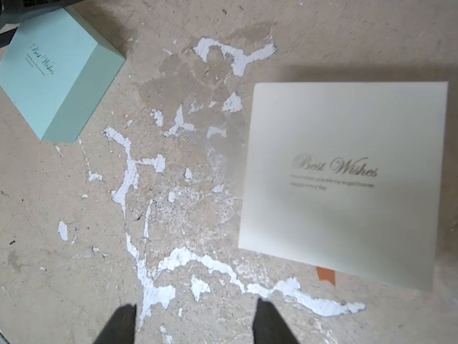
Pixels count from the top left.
The side of the image the cream box near (344, 180) must move toward to reach the mint box near (61, 74) is the left.
Along the camera's depth axis, the mint box near (61, 74) relative to the cream box near (344, 180) is farther.
The vertical direction in the picture that takes the mint box near (61, 74) to the cream box near (344, 180) is down.
